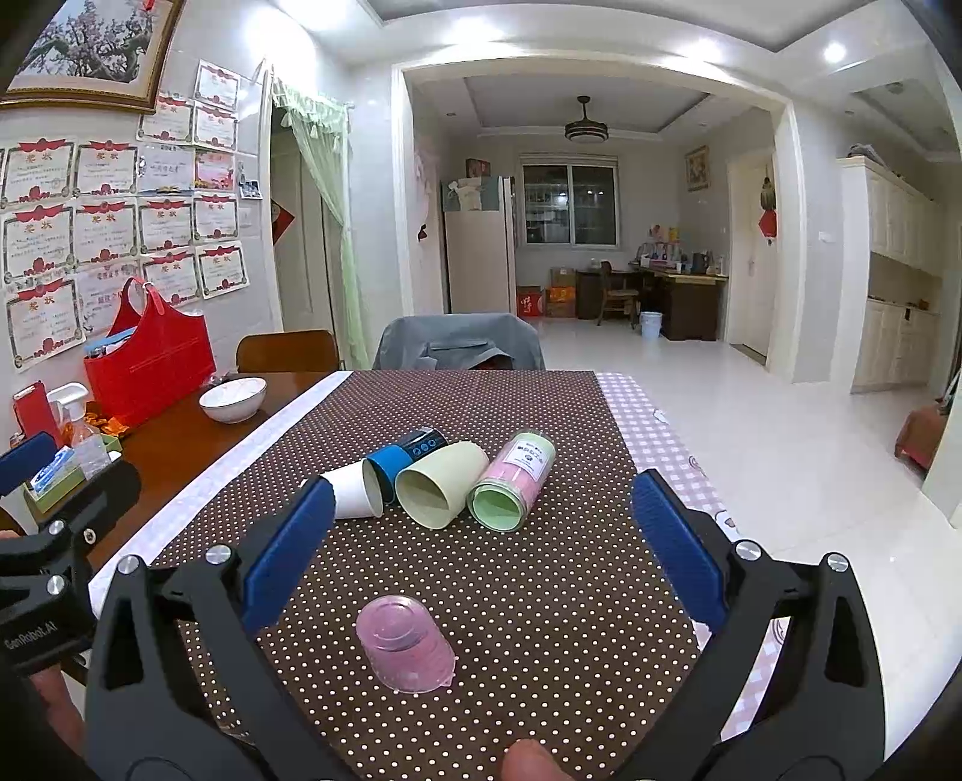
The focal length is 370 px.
<question>Sliding the white paper cup located at (355,481) away from the pink-labelled jar located at (505,492)? Push it left or right, as the camera sees it?</question>
<answer>left</answer>
<question>For someone opposite the camera, to bring the pink-labelled jar located at (505,492) closer to the white paper cup located at (355,481), should I say move it to your right or left?</question>
<answer>right</answer>
